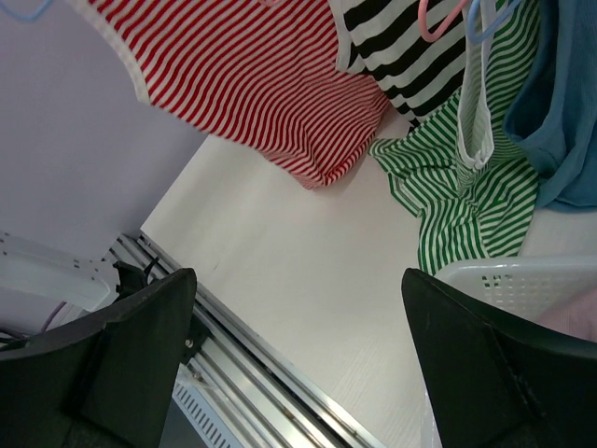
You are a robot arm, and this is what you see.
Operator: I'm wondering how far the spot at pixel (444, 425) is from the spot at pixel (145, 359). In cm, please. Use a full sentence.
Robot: Measured in 3D, the distance from the spot at pixel (145, 359) to the spot at pixel (444, 425) is 8.9 cm.
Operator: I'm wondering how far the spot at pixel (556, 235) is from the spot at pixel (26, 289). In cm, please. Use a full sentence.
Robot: Measured in 3D, the distance from the spot at pixel (26, 289) to the spot at pixel (556, 235) is 65.7 cm.
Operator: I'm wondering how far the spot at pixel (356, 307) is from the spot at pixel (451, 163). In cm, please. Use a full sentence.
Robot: Measured in 3D, the distance from the spot at pixel (451, 163) to the spot at pixel (356, 307) is 24.2 cm.
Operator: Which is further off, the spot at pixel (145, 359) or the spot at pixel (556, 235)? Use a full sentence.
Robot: From the camera's viewpoint, the farther of the spot at pixel (145, 359) and the spot at pixel (556, 235) is the spot at pixel (556, 235).
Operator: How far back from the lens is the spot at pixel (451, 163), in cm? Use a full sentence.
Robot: The distance between the lens and the spot at pixel (451, 163) is 51.0 cm.
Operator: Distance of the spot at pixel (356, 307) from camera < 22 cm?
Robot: No.
